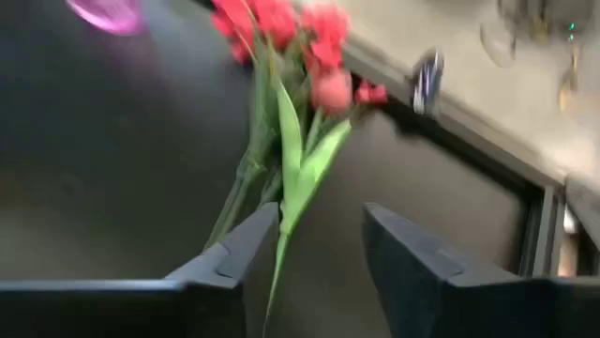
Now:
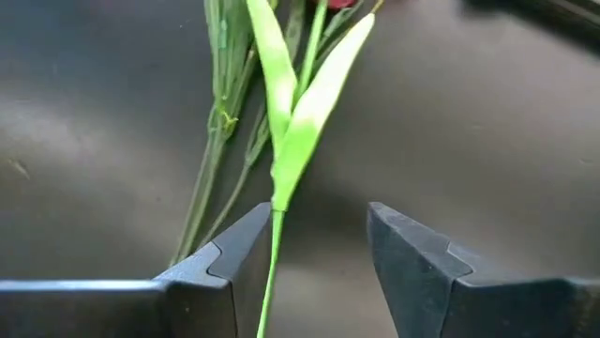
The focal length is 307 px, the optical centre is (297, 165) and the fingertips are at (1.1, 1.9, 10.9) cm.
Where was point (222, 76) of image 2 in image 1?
[256, 139]
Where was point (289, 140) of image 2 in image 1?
[297, 182]
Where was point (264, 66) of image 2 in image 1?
[284, 137]
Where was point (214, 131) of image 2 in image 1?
[242, 176]
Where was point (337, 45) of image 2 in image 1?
[327, 136]
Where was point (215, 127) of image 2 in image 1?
[243, 172]
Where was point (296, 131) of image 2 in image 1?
[302, 179]
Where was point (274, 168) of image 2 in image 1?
[283, 203]
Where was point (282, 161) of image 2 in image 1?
[291, 198]
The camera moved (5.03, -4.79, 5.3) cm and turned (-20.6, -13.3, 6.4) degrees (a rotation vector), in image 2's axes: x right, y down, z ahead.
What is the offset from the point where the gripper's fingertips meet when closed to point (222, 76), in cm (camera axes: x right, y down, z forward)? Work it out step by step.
Same point in image 1: (256, 139)
Lens distortion: small
Without the rotation = (256, 139) rotated by (20.6, 13.3, -6.4) degrees = (318, 20)
Shift in x = 318 - 222 = 96 px
Pixels from centre = 318 - 297 = 21 px
Depth = (focal length · move right - pixels from centre · move ahead) / shift = (307 · 5.03 - 21 · 5.3) / 96 = (1544.21 - 111.3) / 96 = 1432.91 / 96 = 14.9 cm
Right of the camera = (x - centre x) · depth / focal length = (222 - 297) · 14.9 / 307 = -3.6 cm
Down from the camera = (y - centre y) · depth / focal length = (76 - 165) · 14.9 / 307 = -4.3 cm
Offset = (right, down, depth) - fingertips = (-3.6, -4.3, 14.9) - (1.1, 1.9, 10.9) = (-4.7, -6.2, 4.0) cm
If I closed now, would that point be between the fingertips? no
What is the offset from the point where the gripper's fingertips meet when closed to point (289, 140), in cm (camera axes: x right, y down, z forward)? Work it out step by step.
Same point in image 1: (297, 182)
Lens distortion: small
Without the rotation = (297, 182) rotated by (20.6, 13.3, -6.4) degrees = (367, 63)
Shift in x = 367 - 289 = 78 px
Pixels from centre = 367 - 297 = 70 px
Depth = (focal length · move right - pixels from centre · move ahead) / shift = (307 · 5.03 - 70 · 5.3) / 78 = (1544.21 - 371) / 78 = 1173.21 / 78 = 15.0 cm
Right of the camera = (x - centre x) · depth / focal length = (289 - 297) · 15.0 / 307 = -0.4 cm
Down from the camera = (y - centre y) · depth / focal length = (140 - 165) · 15.0 / 307 = -1.2 cm
Offset = (right, down, depth) - fingertips = (-0.4, -1.2, 15.0) - (1.1, 1.9, 10.9) = (-1.5, -3.1, 4.1) cm
If I closed now, would that point be between the fingertips? no
